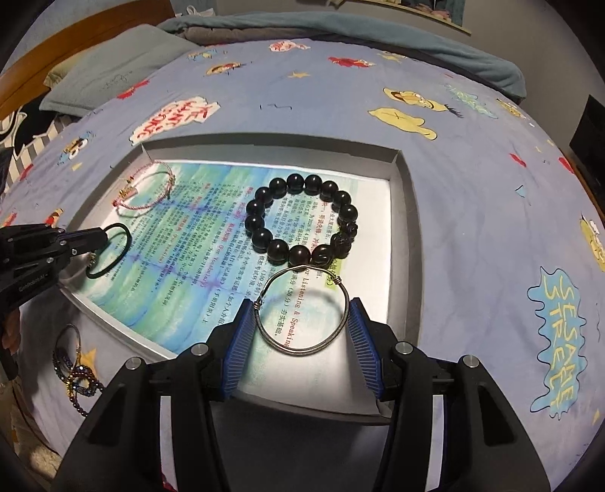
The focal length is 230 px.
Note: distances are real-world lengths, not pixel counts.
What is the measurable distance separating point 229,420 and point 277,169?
0.660 ft

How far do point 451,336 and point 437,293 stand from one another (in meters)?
0.032

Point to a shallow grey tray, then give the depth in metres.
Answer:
[410,235], 0.131 metres

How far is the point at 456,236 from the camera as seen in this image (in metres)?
0.160

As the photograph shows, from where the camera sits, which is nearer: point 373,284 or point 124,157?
point 373,284

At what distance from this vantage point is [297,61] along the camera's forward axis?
46.8cm

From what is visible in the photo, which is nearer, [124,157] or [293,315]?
[293,315]

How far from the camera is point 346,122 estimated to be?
0.261 m

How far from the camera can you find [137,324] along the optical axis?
129mm

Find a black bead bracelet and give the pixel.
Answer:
(303, 220)

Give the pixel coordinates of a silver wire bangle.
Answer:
[303,310]

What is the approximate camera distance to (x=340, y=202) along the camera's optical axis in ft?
0.564

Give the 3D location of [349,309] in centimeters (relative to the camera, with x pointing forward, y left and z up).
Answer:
(11.8, -2.7, -3.2)

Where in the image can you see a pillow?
(117, 74)

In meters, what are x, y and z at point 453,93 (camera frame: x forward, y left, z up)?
(0.384, -0.379, 0.381)

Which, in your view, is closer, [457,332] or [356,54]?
[457,332]

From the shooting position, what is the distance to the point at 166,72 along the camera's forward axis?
0.501 m

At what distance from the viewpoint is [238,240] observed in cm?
16.7

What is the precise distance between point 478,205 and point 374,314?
0.164 metres

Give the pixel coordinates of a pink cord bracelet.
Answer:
(146,191)

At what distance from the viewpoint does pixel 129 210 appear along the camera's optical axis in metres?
0.195
